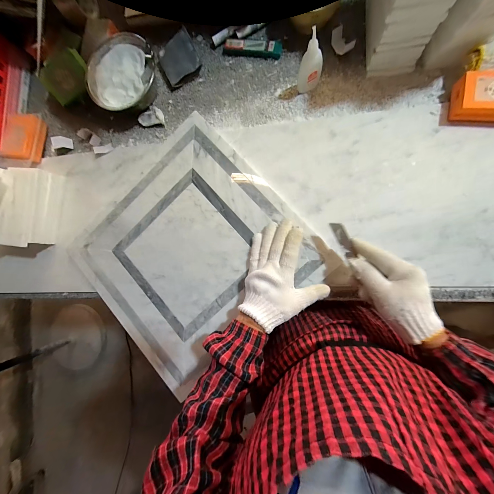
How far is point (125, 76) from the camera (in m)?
0.390
